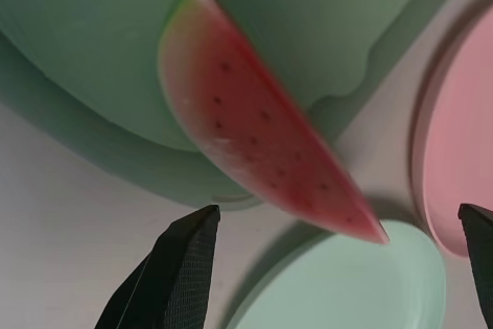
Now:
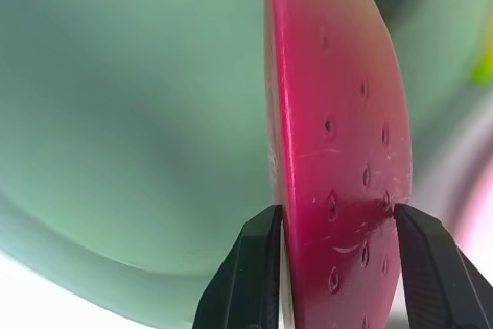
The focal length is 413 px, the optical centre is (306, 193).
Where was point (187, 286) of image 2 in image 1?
[207, 172]
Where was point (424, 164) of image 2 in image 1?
[397, 56]
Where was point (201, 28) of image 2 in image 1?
out of view
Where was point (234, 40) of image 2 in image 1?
out of view
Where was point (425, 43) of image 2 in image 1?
out of view
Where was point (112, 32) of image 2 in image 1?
out of view
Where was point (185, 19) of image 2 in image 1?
out of view
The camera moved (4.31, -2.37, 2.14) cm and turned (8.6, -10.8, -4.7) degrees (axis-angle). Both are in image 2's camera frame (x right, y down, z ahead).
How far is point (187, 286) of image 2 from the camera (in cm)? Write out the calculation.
Same point in image 1: (207, 172)
Lens distortion: small
Without the rotation = (207, 172) rotated by (-8.6, 10.8, 4.7) degrees = (286, 229)
Disparity in x = 286 - 187 = 99 px
Pixels from centre = 286 - 306 = -20 px
Depth = (focal length * move right - pixels from centre * move ahead) / disparity = (413 * 4.31 - (-20) * 2.14) / 99 = (1780.03 - (-42.8)) / 99 = 1822.83 / 99 = 18.4 cm
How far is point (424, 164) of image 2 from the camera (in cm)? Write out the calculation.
Same point in image 1: (397, 56)
Lens distortion: small
Without the rotation = (397, 56) rotated by (-8.6, 10.8, 4.7) degrees = (487, 127)
Disparity in x = 487 - 424 = 63 px
Pixels from centre = 487 - 306 = 181 px
Depth = (focal length * move right - pixels from centre * move ahead) / disparity = (413 * 4.31 - 181 * 2.14) / 63 = (1780.03 - 387.34) / 63 = 1392.69 / 63 = 22.1 cm
